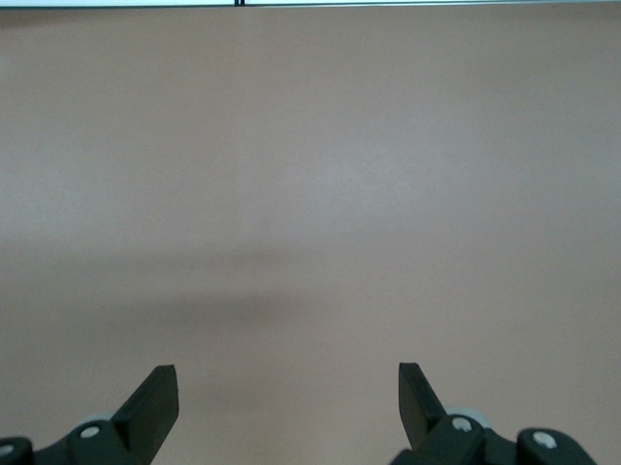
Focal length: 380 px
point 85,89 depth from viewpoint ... 60.9 centimetres
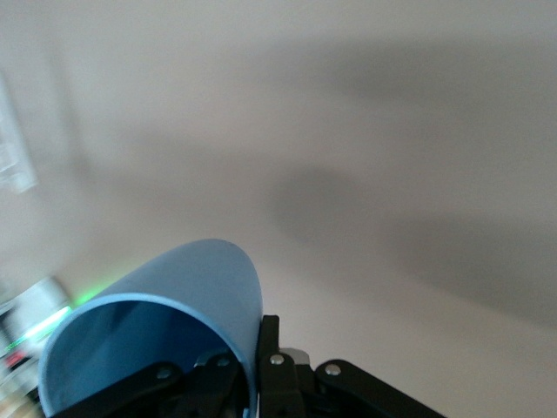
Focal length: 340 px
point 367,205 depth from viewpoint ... 29.2 centimetres
